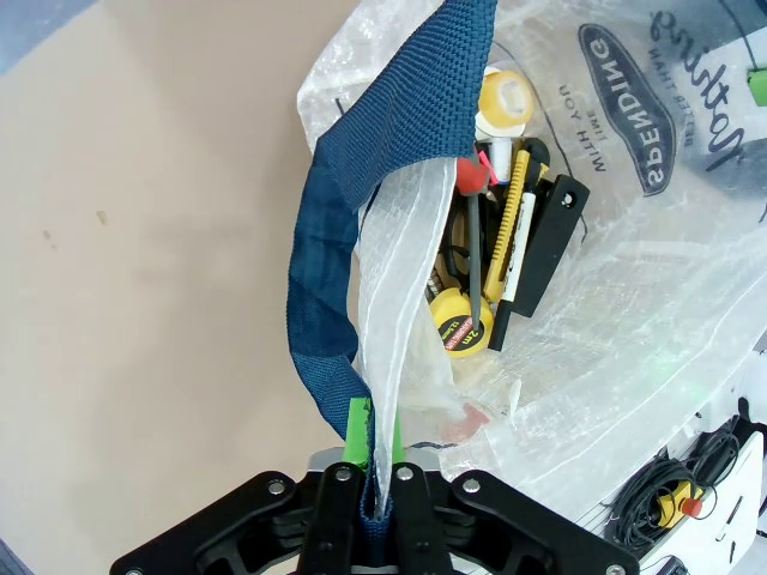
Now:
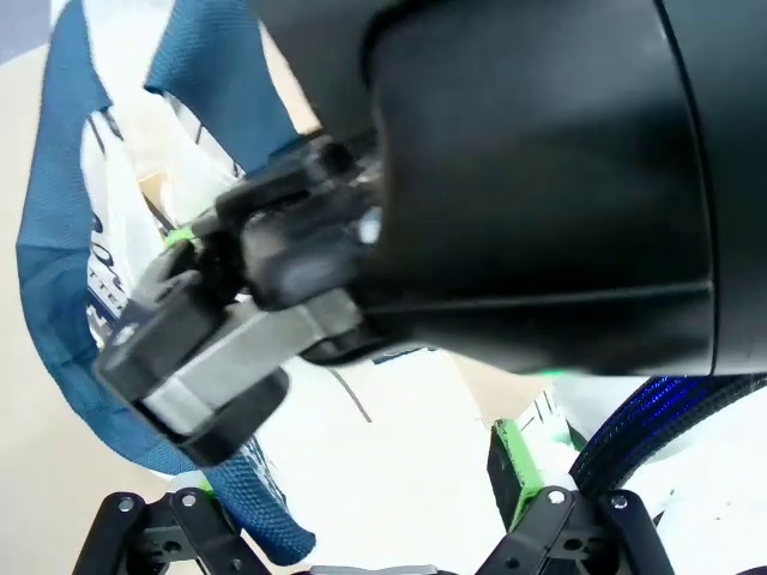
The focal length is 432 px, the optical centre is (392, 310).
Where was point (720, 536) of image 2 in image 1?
out of view
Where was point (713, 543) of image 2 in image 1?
out of view
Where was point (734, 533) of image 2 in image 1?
out of view
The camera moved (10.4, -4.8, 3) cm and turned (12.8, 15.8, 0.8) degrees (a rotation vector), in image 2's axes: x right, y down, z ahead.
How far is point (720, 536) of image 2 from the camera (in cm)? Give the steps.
In image 1: out of view, so can't triangulate
Estimated depth ≈ 37.6 cm
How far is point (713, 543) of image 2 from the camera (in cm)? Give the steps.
In image 1: out of view, so can't triangulate
Estimated depth ≈ 37.8 cm
